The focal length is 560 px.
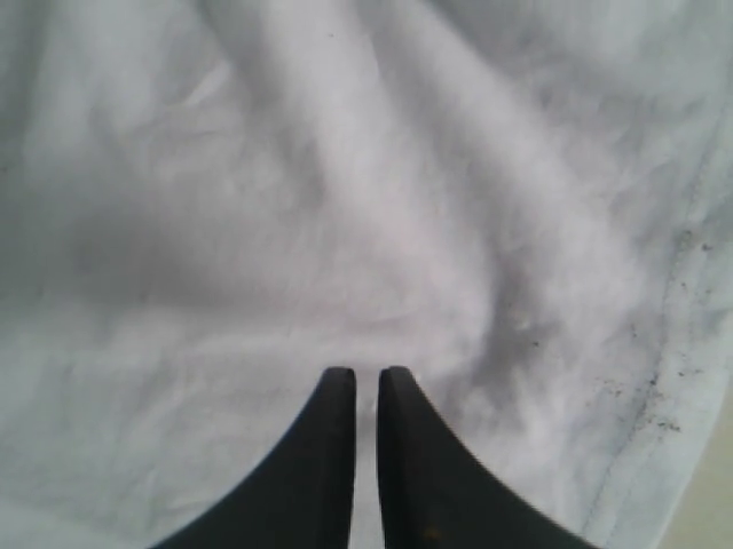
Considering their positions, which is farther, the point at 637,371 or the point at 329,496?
the point at 637,371

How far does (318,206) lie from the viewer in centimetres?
16.4

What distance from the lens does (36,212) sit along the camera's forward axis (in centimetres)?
17.5

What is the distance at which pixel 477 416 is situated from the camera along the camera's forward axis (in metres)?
0.160

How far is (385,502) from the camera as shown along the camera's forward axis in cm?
10.5

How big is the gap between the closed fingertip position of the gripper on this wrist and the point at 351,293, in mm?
48

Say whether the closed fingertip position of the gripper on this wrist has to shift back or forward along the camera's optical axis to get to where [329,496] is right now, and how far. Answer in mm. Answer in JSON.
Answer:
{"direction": "back", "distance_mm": 49}

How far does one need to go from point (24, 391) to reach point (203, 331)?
6.2 centimetres

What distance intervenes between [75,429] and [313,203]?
102 millimetres

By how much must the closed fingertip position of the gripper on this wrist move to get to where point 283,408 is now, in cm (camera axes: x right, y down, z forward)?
(-2.3, 1.4, 4.7)

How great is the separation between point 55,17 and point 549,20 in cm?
14.4

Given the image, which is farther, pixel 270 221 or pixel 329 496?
pixel 270 221

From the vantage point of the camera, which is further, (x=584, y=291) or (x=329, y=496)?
(x=584, y=291)

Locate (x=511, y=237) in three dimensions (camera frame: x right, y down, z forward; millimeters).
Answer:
(40, -5, 155)

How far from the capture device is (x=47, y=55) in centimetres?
17.3

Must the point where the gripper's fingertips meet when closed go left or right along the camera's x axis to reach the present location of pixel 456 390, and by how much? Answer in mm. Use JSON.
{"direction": "right", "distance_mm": 27}

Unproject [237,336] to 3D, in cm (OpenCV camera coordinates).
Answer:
(-3.8, 2.5, 16.8)

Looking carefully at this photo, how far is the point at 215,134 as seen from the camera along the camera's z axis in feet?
0.547

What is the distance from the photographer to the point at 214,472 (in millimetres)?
171

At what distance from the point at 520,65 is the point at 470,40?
15 mm

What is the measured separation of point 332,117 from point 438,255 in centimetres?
5.0

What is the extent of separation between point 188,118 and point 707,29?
14.3cm

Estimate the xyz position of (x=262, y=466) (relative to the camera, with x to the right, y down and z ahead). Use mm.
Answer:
(-14, 30, 80)

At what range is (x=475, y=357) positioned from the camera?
15.9cm

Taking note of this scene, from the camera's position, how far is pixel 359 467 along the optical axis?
165mm
